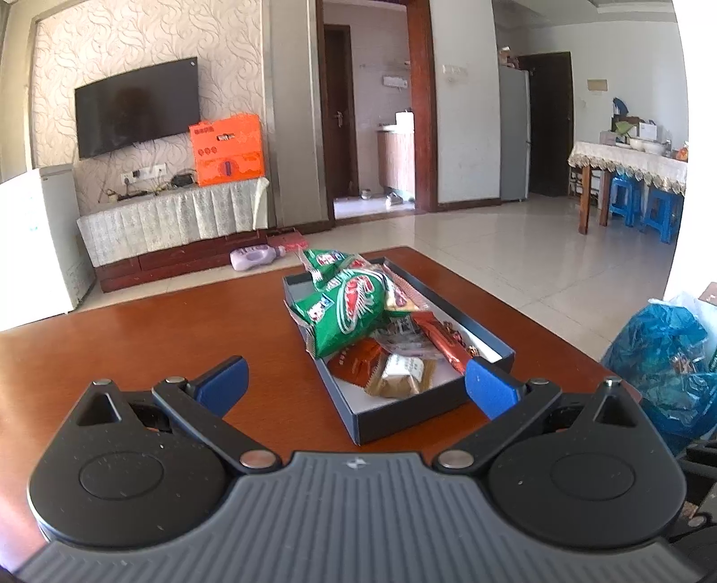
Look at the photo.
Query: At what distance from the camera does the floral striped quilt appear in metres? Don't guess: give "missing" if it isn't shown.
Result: missing
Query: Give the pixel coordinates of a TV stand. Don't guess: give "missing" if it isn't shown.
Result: (x=175, y=220)
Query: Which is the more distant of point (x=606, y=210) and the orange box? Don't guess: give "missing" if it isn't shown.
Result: Of point (x=606, y=210) and the orange box, the one with the larger depth is point (x=606, y=210).
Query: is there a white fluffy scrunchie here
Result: no
